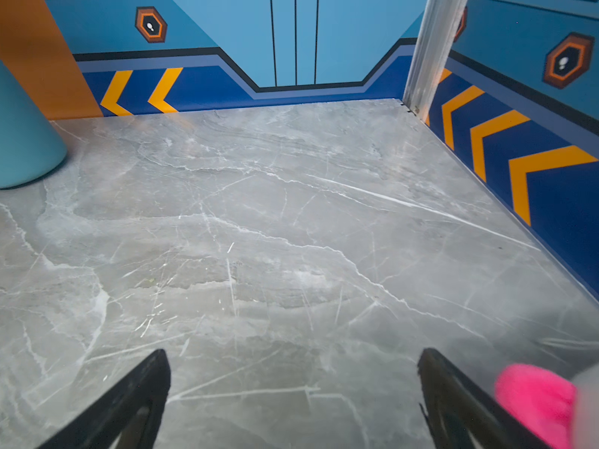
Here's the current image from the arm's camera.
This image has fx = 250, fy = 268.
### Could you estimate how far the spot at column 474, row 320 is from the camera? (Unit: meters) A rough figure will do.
0.19 m

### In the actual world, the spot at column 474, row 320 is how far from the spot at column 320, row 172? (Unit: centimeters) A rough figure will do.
20 cm

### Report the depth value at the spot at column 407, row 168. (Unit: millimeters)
311 mm

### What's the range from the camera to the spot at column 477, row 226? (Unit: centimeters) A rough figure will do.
25 cm

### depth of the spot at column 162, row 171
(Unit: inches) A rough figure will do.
12 in

